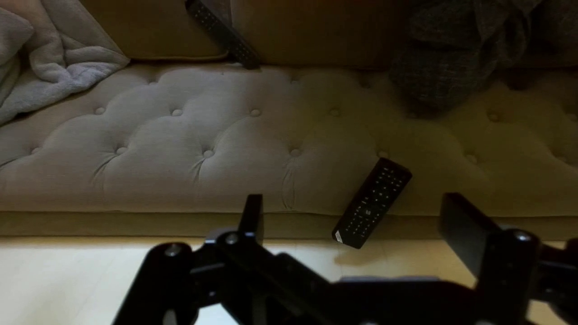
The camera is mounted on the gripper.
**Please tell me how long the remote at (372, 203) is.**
0.161 meters.

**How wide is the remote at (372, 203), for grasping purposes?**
0.058 meters.

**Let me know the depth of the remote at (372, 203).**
0.524 meters.

